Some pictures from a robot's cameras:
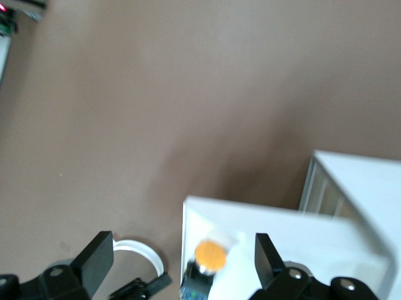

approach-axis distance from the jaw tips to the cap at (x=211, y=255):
4.6 in
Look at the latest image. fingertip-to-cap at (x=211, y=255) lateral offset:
right 0.9 in
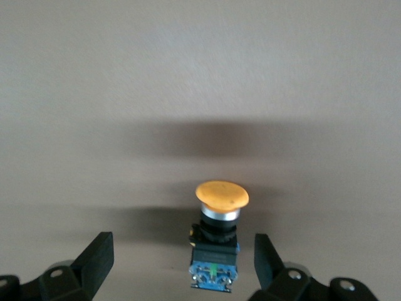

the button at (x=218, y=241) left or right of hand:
right
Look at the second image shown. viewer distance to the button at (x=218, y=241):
7.1 in
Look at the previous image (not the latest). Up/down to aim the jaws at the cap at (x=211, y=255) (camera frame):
down
